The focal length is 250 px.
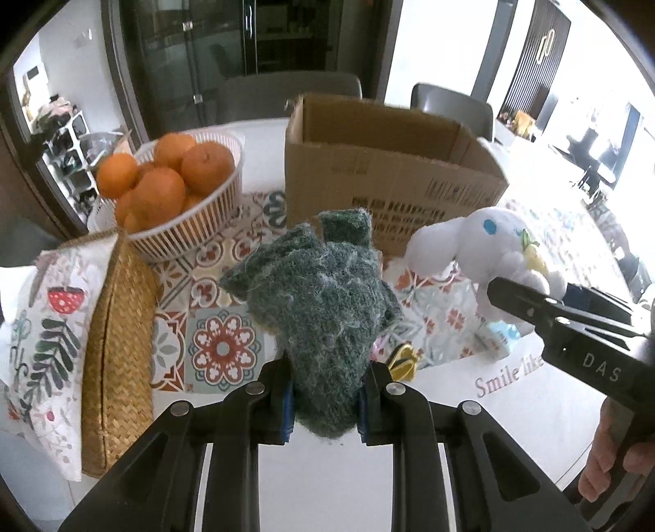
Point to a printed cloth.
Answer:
(40, 328)

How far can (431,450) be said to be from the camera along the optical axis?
4.9 centimetres

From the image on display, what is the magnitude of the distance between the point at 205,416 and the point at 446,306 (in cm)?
29.6

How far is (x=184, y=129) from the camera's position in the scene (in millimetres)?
1216

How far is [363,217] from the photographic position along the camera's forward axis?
0.111 metres

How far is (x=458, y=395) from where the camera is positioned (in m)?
0.234

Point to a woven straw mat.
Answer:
[116,339]

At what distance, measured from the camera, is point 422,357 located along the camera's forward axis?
25.7 cm

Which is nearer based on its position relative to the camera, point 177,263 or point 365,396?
point 365,396

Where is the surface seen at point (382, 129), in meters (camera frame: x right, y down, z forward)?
(0.079, -0.205, 0.296)

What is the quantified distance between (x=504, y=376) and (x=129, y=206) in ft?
1.826

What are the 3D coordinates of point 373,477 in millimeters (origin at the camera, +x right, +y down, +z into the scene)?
(49, 198, 190)

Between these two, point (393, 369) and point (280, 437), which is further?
point (393, 369)

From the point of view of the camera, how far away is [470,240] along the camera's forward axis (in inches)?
5.72

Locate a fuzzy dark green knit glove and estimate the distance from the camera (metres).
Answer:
(324,302), 0.086 metres

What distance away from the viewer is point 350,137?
0.311 m

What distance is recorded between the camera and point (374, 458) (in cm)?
20.0

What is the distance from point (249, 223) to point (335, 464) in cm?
31.7

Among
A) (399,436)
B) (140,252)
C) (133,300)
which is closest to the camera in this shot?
(399,436)

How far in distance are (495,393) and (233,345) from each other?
12.44 inches
